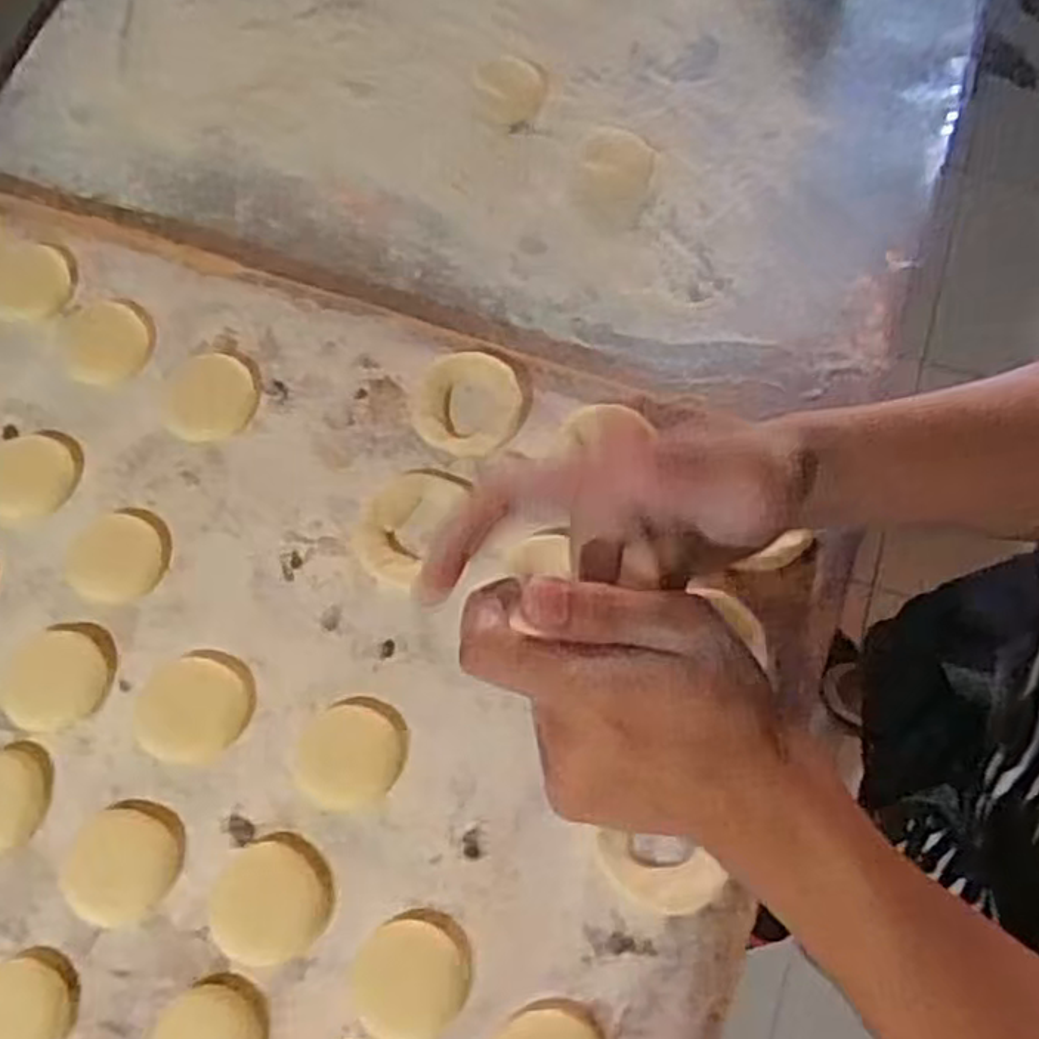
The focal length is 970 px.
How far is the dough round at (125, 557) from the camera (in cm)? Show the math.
Edges: (67, 557), (171, 557)
Real span ≈ 5.5 cm
Span in pixels = 171 - 67 = 104 px
Distance from the camera = focal length * real span / span in pixels = 970 * 5.5 / 104 = 51.3 cm
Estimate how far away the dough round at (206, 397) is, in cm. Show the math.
Edges: (165, 395), (261, 395)
Real span ≈ 5.4 cm
Span in pixels = 261 - 165 = 96 px
Distance from the camera = focal length * real span / span in pixels = 970 * 5.4 / 96 = 54.6 cm
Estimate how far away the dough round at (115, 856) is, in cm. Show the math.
Edges: (122, 803), (122, 926)
Real span ≈ 5.8 cm
Span in pixels = 926 - 803 = 123 px
Distance from the camera = focal length * real span / span in pixels = 970 * 5.8 / 123 = 45.7 cm
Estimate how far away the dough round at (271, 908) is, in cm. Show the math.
Edges: (274, 832), (274, 966)
Real span ≈ 6.1 cm
Span in pixels = 966 - 832 = 134 px
Distance from the camera = focal length * real span / span in pixels = 970 * 6.1 / 134 = 44.2 cm
